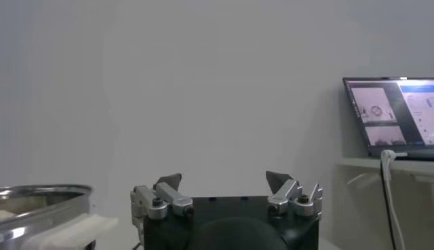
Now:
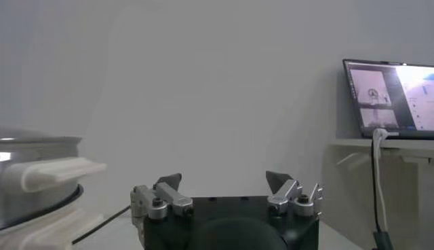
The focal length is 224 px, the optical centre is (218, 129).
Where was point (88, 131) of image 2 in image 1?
[95, 167]
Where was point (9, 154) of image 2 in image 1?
[21, 228]
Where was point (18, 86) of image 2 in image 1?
[27, 128]
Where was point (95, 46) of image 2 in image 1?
[100, 83]
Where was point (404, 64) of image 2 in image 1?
[404, 78]
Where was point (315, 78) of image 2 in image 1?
[317, 99]
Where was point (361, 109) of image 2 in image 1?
[366, 128]
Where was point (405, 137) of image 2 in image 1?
[414, 157]
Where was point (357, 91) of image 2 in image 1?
[360, 109]
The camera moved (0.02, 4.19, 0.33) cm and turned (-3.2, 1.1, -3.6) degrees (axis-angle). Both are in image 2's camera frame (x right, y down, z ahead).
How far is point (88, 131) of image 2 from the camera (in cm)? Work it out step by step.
Match in image 1: (95, 167)
Lens distortion: small
Corrected for the turn = (95, 167) rotated by (3.2, -1.1, 3.6) degrees = (88, 147)
Shift in y = 147 - 131 = 16 px
Pixels from centre = 147 - 129 = 18 px
Depth = (focal length * move down - pixels from centre * move ahead) / shift = (224 * 4.19 - 18 * 0.33) / 16 = (938.56 - 5.94) / 16 = 932.62 / 16 = 58.3 cm
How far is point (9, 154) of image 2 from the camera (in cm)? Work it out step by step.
Match in image 1: (21, 228)
Lens distortion: small
Corrected for the turn = (21, 228) rotated by (3.2, -1.1, 3.6) degrees = (12, 202)
Shift in y = 202 - 154 = 48 px
Pixels from centre = 202 - 129 = 73 px
Depth = (focal length * move down - pixels from centre * move ahead) / shift = (224 * 4.19 - 73 * 0.33) / 48 = (938.56 - 24.09) / 48 = 914.47 / 48 = 19.1 cm
